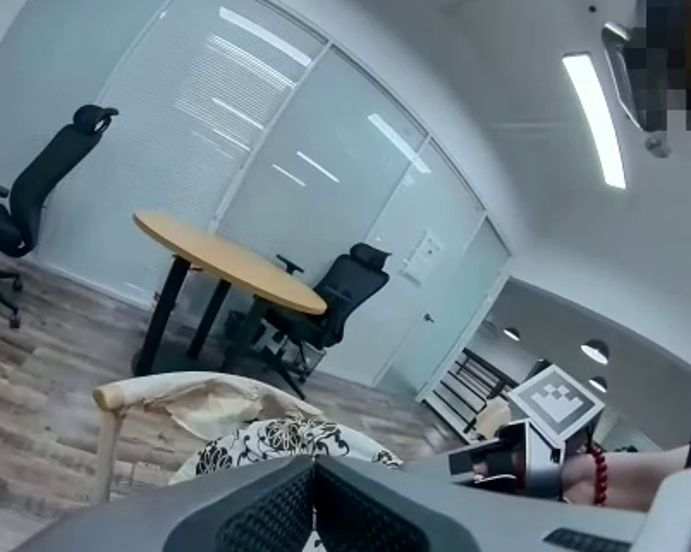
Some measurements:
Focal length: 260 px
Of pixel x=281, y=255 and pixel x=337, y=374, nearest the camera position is pixel x=281, y=255.
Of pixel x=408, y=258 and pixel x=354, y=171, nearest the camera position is pixel x=354, y=171.
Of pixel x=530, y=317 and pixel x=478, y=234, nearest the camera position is pixel x=478, y=234.
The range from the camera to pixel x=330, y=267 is two hundred ten centimetres.
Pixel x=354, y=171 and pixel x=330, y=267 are seventy-eight centimetres apart.
